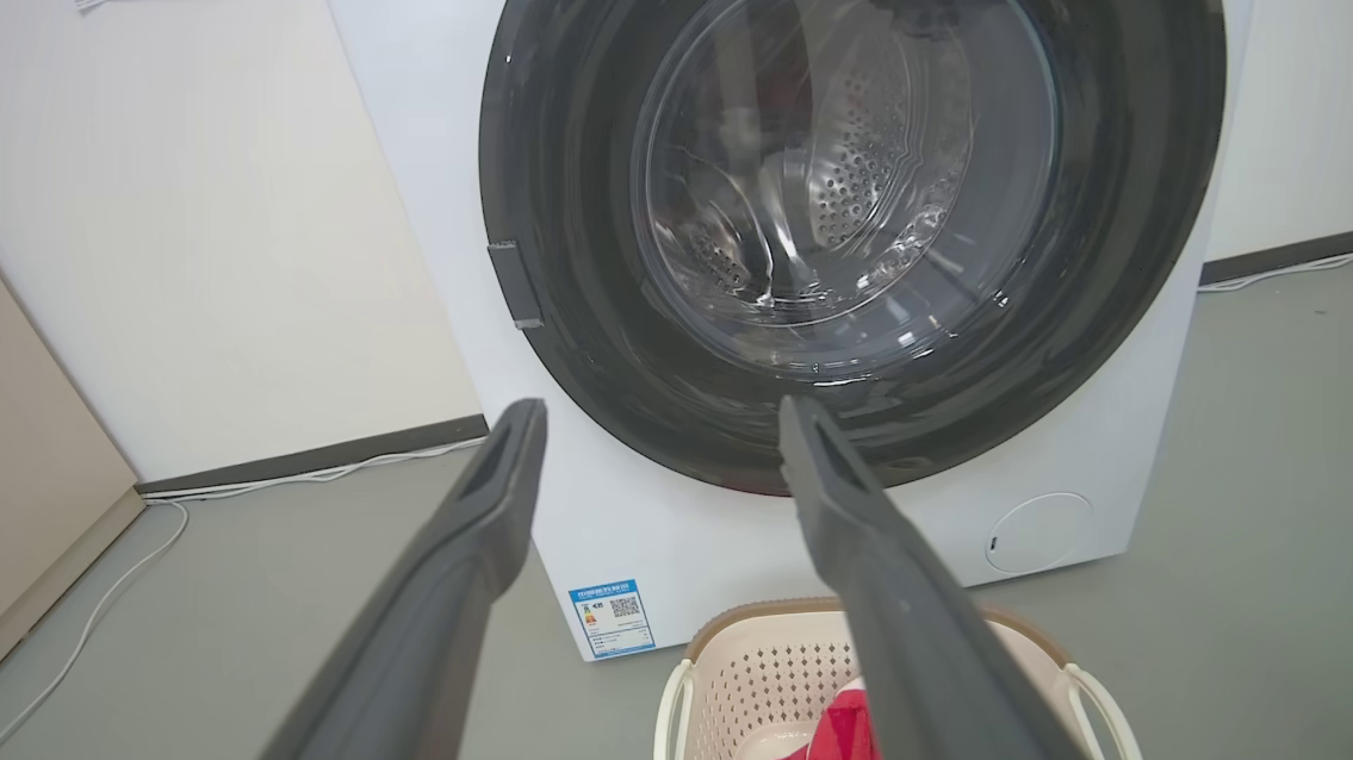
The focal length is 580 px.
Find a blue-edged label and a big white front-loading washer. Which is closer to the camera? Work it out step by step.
Blue-edged label: at (608, 604), depth ≈ 58.8 cm
Big white front-loading washer: at (804, 160), depth ≈ 43.3 cm
Depths: 43.3 < 58.8
Closer: big white front-loading washer
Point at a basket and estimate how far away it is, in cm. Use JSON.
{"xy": [767, 666], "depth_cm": 53.3}
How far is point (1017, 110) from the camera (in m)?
0.409
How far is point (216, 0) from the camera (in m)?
0.784
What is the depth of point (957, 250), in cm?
46.4
